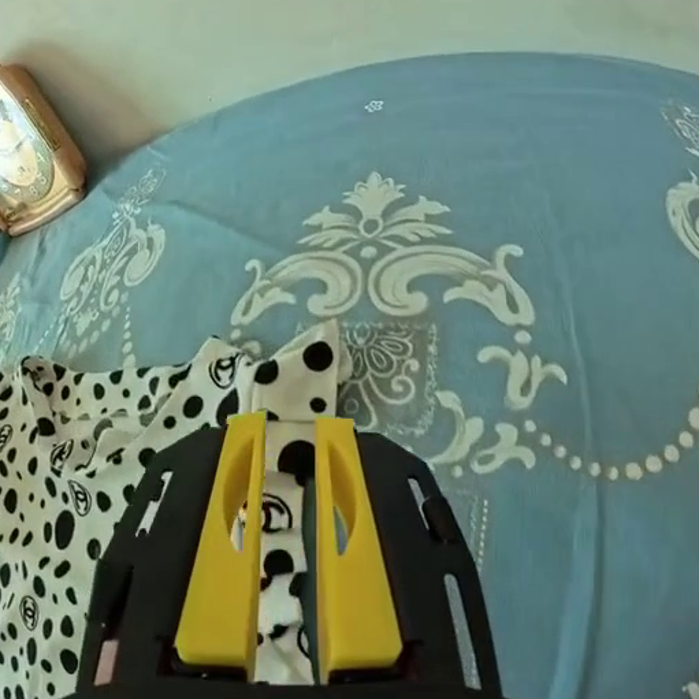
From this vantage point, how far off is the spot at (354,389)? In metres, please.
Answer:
0.293 m.
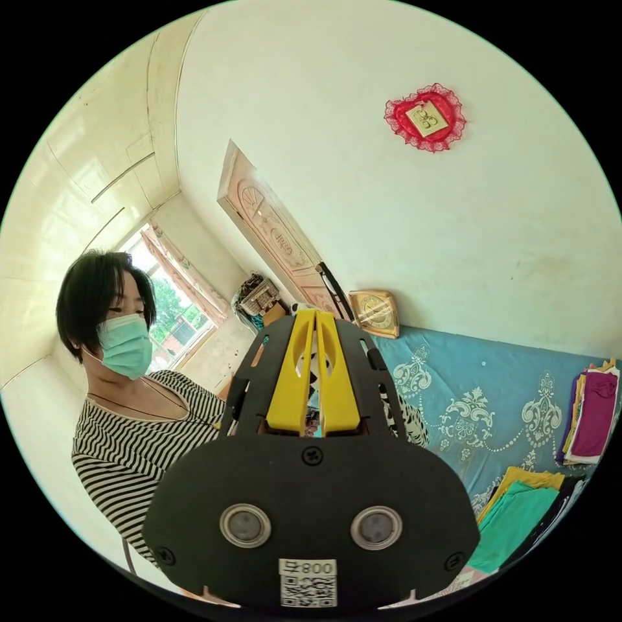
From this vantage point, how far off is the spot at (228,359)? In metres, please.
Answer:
3.477 m.
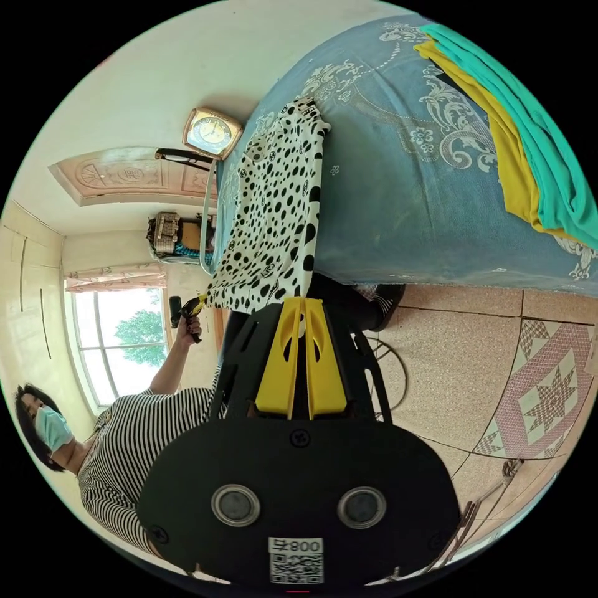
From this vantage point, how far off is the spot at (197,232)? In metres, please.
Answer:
2.374 m.
